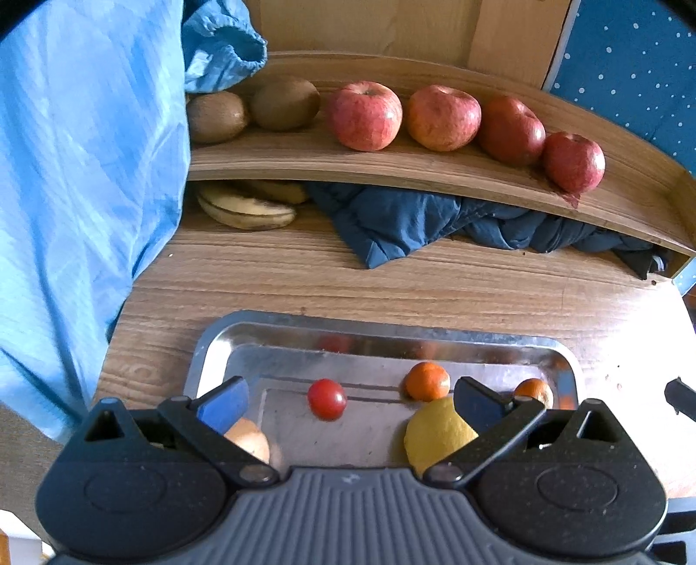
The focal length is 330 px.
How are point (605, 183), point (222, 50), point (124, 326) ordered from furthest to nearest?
point (605, 183) > point (124, 326) > point (222, 50)

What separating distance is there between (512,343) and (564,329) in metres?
0.080

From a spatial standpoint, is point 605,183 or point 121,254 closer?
point 121,254

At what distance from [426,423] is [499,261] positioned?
189 mm

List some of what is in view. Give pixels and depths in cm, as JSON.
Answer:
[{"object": "big yellow lemon-like fruit", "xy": [435, 435], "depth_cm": 17.0}, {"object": "small orange mandarin", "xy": [427, 381], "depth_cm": 20.7}, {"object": "small red cherry tomato", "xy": [326, 399], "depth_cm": 20.9}, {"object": "shiny rectangular metal tray", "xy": [279, 324], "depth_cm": 23.5}, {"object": "curved wooden shelf", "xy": [435, 172], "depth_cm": 25.0}, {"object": "pale tan fruit", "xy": [250, 441], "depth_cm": 16.9}]

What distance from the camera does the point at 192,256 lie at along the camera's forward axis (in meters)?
0.278

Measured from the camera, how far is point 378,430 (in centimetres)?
21.8

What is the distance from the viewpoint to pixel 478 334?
0.241 meters

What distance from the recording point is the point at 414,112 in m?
0.233

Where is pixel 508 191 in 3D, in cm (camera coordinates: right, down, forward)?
(13.9, -9.6, 24.8)

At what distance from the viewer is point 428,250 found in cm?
29.2

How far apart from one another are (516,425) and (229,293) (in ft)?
0.801

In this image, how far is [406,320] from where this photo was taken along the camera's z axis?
10.25 inches

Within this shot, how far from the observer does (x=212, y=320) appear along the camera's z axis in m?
0.250

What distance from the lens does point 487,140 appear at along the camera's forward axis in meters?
0.250

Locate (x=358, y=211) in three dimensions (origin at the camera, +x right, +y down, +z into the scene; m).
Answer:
(0.006, -0.078, 0.275)

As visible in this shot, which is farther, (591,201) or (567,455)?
(591,201)

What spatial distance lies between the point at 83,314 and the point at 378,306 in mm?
244
